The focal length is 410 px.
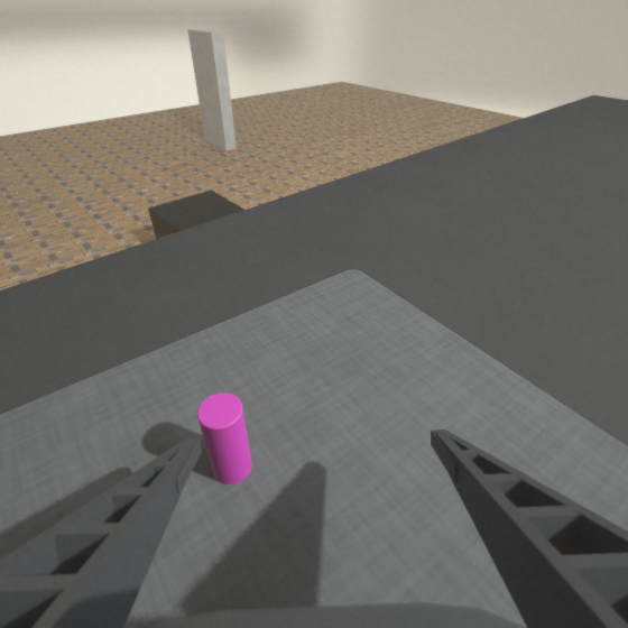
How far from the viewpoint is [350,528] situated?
17.7 centimetres

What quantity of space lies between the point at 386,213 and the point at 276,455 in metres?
0.30

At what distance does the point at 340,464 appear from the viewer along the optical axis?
0.20 m

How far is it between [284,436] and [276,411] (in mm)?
17

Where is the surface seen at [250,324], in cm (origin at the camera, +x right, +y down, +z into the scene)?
(-4.4, 0.7, 28.3)

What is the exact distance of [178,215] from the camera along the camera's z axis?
177.0cm

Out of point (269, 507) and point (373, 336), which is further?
point (373, 336)

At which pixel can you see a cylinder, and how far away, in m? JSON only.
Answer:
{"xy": [225, 437], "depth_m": 0.169}

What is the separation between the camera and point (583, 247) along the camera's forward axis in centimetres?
37.2

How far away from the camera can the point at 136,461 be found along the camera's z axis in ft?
0.66

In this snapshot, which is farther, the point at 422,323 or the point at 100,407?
the point at 422,323

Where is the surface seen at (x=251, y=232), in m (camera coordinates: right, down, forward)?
(-0.060, -0.078, 0.391)

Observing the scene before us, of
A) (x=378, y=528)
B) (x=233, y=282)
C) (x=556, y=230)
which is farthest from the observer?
(x=556, y=230)

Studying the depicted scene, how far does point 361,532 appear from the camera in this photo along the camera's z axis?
6.92 inches

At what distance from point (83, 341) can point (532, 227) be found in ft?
1.33

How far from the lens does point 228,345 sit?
267mm

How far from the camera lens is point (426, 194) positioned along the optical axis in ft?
1.53

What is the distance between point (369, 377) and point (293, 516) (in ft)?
0.30
